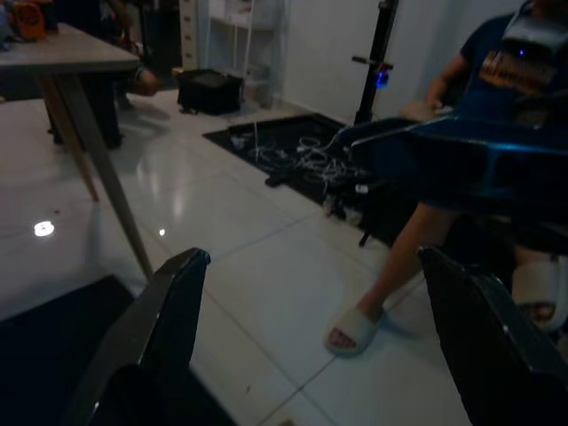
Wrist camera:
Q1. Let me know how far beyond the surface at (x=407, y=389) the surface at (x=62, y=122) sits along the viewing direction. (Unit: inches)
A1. 8.4 inches

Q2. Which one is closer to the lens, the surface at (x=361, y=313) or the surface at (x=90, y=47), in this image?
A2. The surface at (x=90, y=47)

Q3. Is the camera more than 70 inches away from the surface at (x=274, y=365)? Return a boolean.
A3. False

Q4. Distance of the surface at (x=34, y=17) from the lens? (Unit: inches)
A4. 34.7 inches

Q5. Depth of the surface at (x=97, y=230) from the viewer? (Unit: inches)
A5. 52.2 inches

